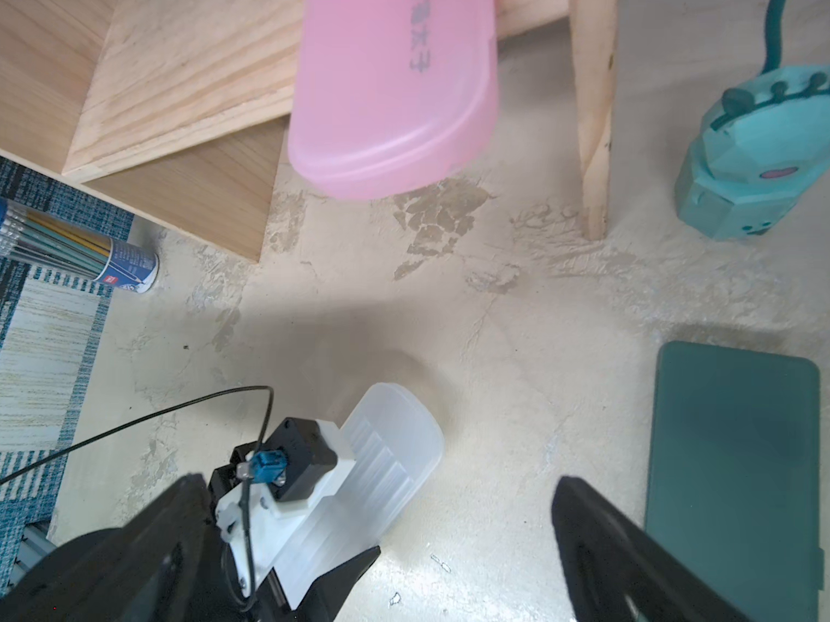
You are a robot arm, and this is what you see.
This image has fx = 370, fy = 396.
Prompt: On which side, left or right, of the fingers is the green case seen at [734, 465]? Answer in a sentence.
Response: The lateral correction needed for the green case seen at [734, 465] is to the right.

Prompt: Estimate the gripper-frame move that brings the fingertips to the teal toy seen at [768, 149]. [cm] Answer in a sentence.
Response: The hand-frame displacement from the fingertips to the teal toy seen at [768, 149] is 19.3 centimeters right, 6.5 centimeters up and 13.3 centimeters forward.

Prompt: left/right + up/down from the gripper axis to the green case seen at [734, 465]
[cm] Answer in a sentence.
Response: The in-plane displacement from the gripper axis to the green case seen at [734, 465] amounts to 20.3 centimeters right and 8.9 centimeters down.

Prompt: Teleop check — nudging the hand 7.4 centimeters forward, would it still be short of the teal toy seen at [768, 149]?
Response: Yep

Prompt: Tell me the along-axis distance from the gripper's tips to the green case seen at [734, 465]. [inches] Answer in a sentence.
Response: The gripper's remaining advance to be level with the green case seen at [734, 465] is 3.4 inches.

